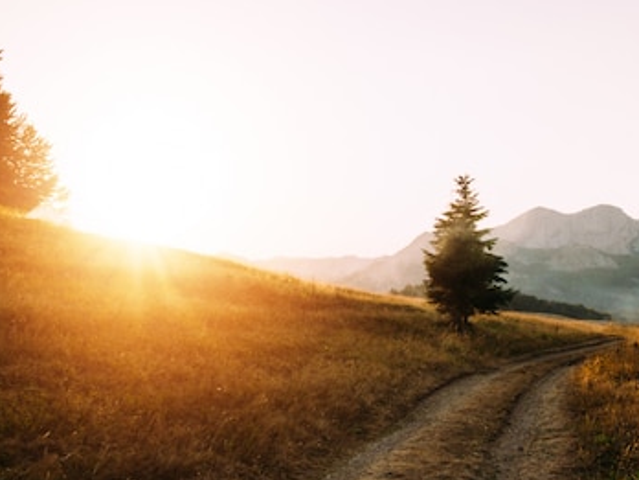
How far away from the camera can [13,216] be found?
33870mm

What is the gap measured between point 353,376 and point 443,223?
20251mm

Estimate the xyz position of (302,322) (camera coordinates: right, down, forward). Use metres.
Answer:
(-0.80, 3.66, 26.37)

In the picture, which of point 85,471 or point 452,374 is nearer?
point 85,471

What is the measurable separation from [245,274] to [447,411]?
24.0m

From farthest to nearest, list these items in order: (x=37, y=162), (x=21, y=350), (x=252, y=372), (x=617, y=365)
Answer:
(x=37, y=162)
(x=617, y=365)
(x=252, y=372)
(x=21, y=350)

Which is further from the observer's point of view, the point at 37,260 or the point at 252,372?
the point at 37,260

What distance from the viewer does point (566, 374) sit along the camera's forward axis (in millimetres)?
23523

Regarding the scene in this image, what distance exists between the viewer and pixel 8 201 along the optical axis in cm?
4260

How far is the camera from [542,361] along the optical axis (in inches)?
1148

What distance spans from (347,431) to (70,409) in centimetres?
632

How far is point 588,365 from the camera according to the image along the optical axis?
75.6 feet

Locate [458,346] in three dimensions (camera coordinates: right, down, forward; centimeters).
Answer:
(677, 519, 2927)

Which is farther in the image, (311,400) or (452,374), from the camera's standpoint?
(452,374)

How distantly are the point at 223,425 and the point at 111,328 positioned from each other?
592cm

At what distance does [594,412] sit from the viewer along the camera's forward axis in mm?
14226

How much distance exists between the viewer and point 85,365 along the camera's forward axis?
13.0 metres

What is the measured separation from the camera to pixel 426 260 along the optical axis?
3681 centimetres

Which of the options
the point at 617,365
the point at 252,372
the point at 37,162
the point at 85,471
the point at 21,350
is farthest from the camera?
the point at 37,162

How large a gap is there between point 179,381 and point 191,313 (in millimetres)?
7792

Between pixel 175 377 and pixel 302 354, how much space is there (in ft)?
23.2

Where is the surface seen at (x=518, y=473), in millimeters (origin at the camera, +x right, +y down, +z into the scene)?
(3484, 4080, 10584)

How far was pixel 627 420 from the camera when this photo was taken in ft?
41.8
